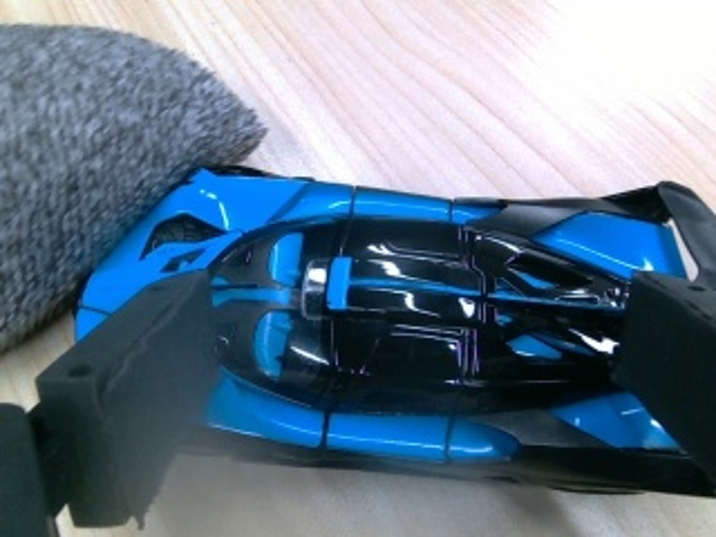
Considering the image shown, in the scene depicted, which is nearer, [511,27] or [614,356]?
[614,356]

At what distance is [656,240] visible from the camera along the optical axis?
0.11 meters

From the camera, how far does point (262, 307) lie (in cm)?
10.5

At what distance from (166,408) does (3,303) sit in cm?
7.0

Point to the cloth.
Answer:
(12, 189)

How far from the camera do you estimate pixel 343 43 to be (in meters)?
0.18

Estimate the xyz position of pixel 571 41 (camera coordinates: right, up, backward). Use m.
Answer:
(0.083, 0.088, -0.185)

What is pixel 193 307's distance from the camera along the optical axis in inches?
3.16

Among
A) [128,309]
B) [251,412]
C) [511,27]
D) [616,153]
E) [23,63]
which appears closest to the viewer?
[128,309]

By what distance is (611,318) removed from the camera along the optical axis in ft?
0.32

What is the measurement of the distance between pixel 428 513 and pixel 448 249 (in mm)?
60

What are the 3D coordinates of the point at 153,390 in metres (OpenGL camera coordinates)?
(-0.028, -0.017, -0.068)

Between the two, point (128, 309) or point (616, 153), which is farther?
point (616, 153)

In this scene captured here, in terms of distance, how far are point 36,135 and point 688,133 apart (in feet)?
0.64

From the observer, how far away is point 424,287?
9.5 centimetres

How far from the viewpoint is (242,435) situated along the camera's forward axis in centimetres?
9.3

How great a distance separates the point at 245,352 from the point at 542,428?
6.0cm

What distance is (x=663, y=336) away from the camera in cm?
7.2
